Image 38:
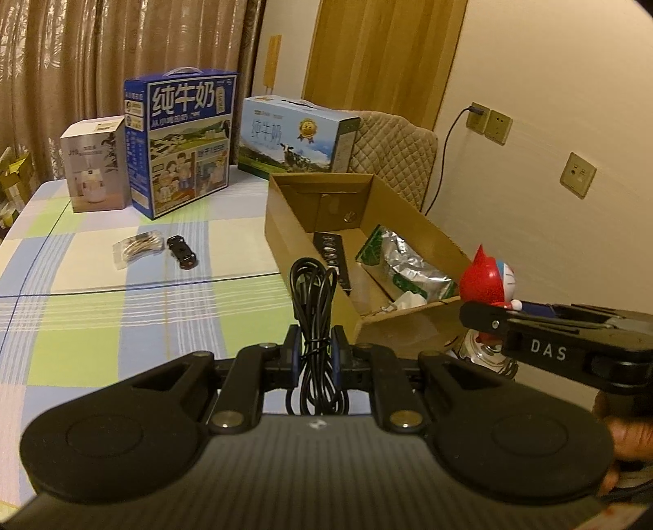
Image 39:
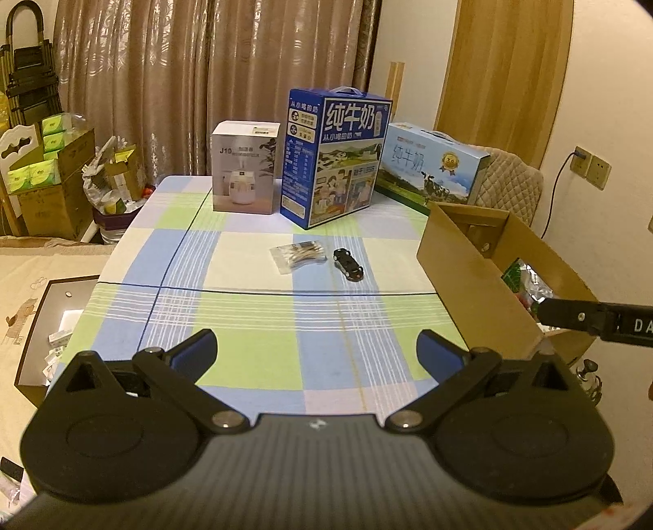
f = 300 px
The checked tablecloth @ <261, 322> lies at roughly 42.5 cm from the camera.
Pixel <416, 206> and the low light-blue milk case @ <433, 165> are 12.3 cm apart.
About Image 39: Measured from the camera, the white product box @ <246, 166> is 59.6 cm away.
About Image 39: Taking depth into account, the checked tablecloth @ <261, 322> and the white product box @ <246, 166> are 33.6 cm apart.
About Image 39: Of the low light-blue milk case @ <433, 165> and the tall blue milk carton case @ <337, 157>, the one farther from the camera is the low light-blue milk case.
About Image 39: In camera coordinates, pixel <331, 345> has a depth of 40.8 cm.
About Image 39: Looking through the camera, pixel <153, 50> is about 115.4 cm away.
